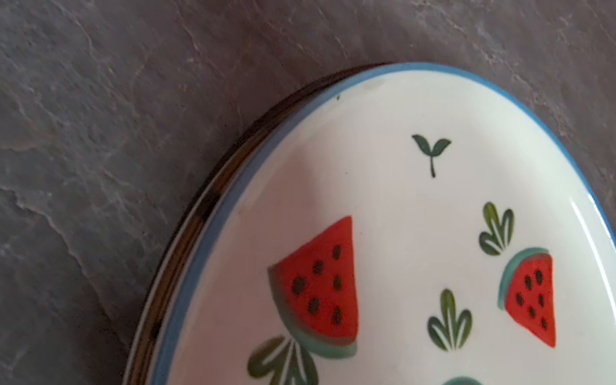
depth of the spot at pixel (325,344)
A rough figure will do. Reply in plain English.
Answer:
It's about 13 cm away.
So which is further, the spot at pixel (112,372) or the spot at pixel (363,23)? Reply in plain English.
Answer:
Farther: the spot at pixel (363,23)
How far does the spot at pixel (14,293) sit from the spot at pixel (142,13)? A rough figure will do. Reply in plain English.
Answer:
The distance is about 9 cm.
